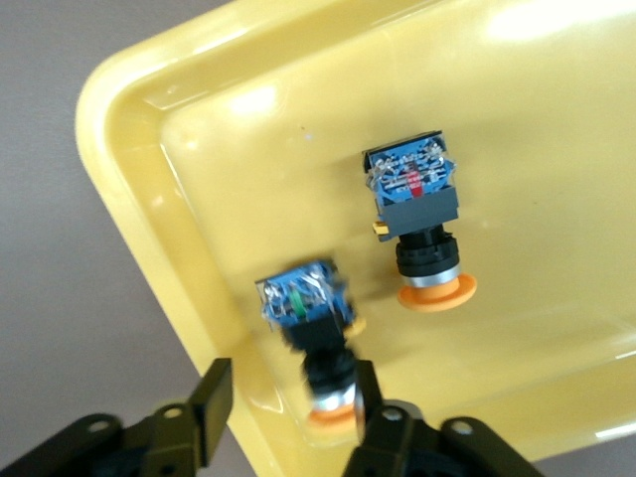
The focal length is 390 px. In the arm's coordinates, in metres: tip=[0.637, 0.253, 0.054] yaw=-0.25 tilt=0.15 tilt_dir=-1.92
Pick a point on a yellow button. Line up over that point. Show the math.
Yellow button: at (309, 322)
Where the gripper would land: (298, 348)
Offset right in the picture: about 0.006 m
Offset up in the picture: about 0.014 m
Picture right, in the arm's axes = (cos(yaw), sin(yaw)) = (cos(-0.25), sin(-0.25)) = (0.969, -0.247)
Picture up, in the arm's axes = (-sin(yaw), cos(yaw)) = (0.247, 0.969)
Move = offset right * picture right + offset up * picture up = 0.006 * (0.969, -0.247) + 0.014 * (0.247, 0.969) = (0.009, 0.012) m
Target = tip + move = (0.637, 0.253) + (0.009, 0.012) = (0.646, 0.265) m
Distance to move = sqrt(0.009^2 + 0.012^2) = 0.015 m
Lined up already (within 0.02 m)? 0.015 < 0.02, so yes
